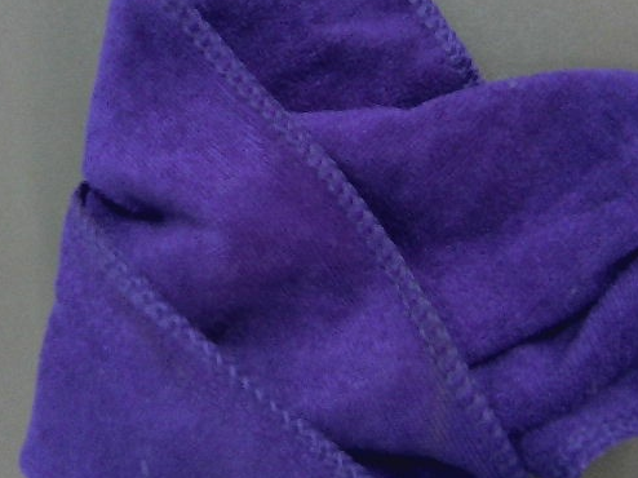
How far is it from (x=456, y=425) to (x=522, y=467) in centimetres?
2.0

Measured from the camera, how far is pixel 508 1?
161 millimetres

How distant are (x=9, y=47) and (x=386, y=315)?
0.421 feet

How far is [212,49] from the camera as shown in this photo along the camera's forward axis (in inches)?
5.54

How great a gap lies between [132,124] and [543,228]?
0.10 m

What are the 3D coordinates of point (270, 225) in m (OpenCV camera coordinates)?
(-0.011, -0.003, 0.138)

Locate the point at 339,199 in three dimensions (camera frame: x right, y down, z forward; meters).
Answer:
(0.005, -0.009, 0.139)

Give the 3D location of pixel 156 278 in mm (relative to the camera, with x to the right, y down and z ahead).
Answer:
(-38, 9, 140)

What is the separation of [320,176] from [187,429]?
0.218 ft

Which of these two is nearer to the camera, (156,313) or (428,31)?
(156,313)

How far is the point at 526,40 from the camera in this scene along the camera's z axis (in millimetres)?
161

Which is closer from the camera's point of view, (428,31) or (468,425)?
(468,425)

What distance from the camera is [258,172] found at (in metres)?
0.14

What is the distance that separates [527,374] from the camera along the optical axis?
0.14 metres

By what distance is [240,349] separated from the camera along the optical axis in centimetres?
14.6

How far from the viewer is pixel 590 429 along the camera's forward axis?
0.446ft

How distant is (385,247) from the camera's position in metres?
0.14

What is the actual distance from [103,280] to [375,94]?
0.273 feet

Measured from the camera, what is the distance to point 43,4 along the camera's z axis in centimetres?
16.6

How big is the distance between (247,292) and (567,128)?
0.283 feet
